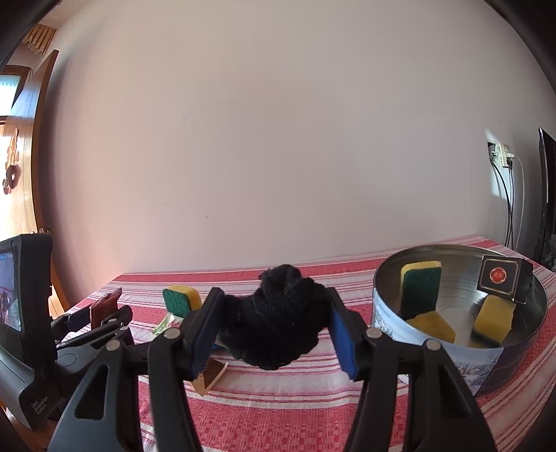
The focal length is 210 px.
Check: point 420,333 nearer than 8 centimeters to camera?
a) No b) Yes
a
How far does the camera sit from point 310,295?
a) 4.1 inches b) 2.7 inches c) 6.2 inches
a
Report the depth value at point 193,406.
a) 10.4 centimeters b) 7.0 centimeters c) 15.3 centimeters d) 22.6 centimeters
c
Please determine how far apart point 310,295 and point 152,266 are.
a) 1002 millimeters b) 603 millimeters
b
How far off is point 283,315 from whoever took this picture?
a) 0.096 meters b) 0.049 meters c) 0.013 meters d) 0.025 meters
a
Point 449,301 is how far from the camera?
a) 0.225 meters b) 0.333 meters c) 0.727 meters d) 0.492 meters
a
